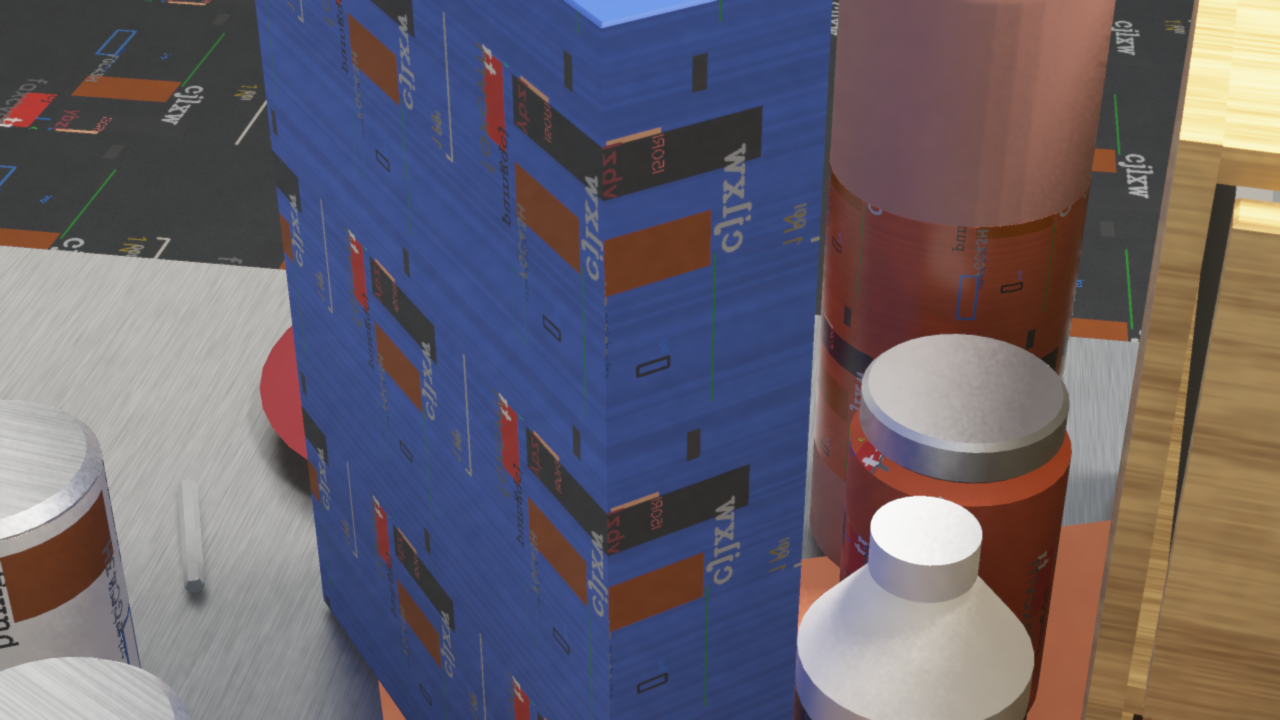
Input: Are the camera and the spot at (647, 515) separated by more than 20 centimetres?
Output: yep
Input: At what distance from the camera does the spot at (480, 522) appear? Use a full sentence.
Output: The spot at (480, 522) lies at roughly 56.0 centimetres from the camera.
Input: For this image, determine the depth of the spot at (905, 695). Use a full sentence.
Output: In this image, the depth of the spot at (905, 695) is roughly 54.6 centimetres.
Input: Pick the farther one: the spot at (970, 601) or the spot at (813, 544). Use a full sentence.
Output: In terms of distance to the camera, between the spot at (970, 601) and the spot at (813, 544) the larger belongs to the spot at (813, 544).
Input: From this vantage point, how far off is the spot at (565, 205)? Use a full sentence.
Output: In camera coordinates, the spot at (565, 205) has a depth of 45.0 centimetres.
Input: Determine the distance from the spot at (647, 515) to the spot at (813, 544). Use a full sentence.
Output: The spot at (647, 515) and the spot at (813, 544) are 28.8 centimetres apart.
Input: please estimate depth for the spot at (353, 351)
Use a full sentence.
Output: Seen from the camera, the spot at (353, 351) lies at a depth of 61.8 centimetres.
